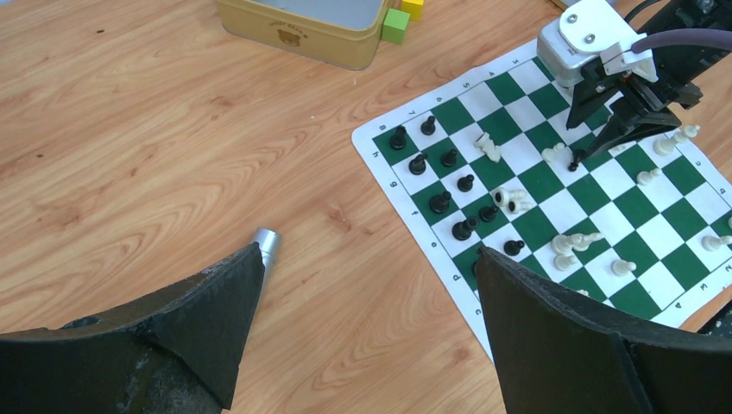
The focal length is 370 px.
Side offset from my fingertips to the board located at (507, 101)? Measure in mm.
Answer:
Right 152 mm.
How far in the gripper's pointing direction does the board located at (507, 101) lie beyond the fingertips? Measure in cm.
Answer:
28.0 cm.
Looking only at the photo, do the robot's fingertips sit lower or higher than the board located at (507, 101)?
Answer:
Lower.
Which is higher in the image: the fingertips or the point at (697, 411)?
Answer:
The fingertips.
